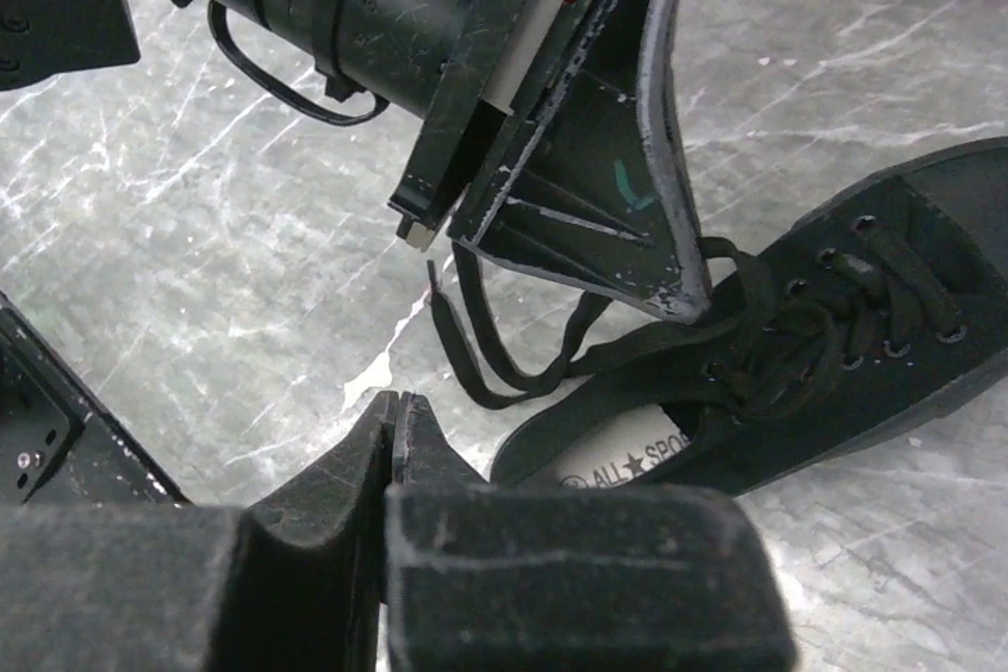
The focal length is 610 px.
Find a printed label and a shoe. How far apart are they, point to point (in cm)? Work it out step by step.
Printed label: pixel (640, 440), depth ≈ 23.1 cm
Shoe: pixel (846, 343), depth ≈ 21.6 cm
Gap across the image ≈ 7.8 cm
Depth gap = 23.1 - 21.6 = 1.5 cm
Straight-line distance = √(gap across the image² + depth gap²) = √(7.8² + 1.5²) = 7.9 cm
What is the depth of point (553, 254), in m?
0.192
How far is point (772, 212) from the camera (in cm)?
27.2
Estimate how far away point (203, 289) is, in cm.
36.8
